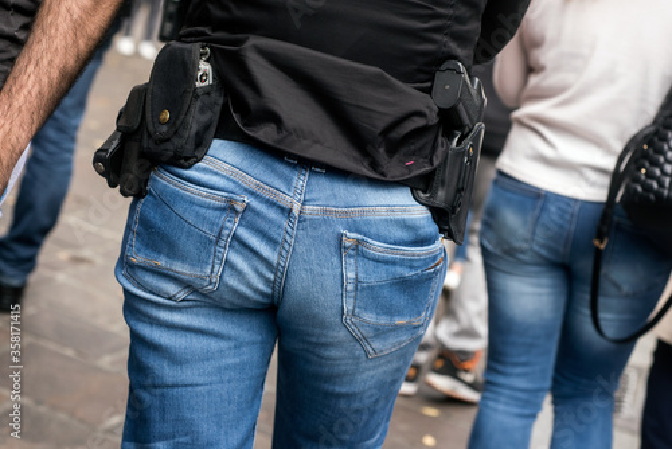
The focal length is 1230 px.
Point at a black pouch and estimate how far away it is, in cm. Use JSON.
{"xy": [182, 105], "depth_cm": 138.3}
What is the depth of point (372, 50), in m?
1.386
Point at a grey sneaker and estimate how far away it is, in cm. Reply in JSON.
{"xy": [456, 375], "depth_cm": 321.5}
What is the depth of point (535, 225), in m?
2.117
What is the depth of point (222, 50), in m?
1.385
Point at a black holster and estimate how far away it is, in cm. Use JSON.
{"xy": [458, 151], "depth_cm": 146.7}
